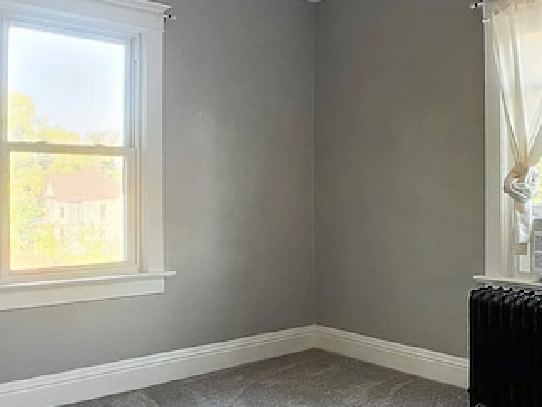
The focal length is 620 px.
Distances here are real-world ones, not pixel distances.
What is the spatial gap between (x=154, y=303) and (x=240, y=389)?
0.80m

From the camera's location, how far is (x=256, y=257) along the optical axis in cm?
465

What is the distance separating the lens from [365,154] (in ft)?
14.7

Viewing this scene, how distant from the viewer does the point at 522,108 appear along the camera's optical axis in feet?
10.9

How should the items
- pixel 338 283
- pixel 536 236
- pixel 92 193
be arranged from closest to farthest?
pixel 536 236 → pixel 92 193 → pixel 338 283

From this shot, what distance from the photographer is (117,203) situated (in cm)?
411

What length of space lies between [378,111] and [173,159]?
146cm

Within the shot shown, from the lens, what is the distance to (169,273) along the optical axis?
166 inches

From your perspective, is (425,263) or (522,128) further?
(425,263)

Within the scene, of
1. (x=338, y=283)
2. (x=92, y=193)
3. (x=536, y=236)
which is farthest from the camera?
(x=338, y=283)

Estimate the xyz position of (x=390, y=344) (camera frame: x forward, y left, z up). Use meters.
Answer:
(4.27, -0.85, -0.99)

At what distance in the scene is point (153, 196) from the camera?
4.16m

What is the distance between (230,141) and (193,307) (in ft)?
3.91

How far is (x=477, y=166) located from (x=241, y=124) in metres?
1.76

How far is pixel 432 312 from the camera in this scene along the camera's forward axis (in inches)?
157

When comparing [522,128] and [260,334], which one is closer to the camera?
[522,128]

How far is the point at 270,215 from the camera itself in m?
4.72

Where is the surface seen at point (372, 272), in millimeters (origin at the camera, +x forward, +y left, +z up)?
(4427, -742, -501)

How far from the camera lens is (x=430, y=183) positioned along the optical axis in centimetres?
400

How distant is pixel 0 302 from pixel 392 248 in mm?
2409

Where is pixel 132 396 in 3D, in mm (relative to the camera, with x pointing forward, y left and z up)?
(3924, 822, -1175)

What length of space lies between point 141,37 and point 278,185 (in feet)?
4.67

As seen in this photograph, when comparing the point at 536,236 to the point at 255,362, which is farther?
the point at 255,362
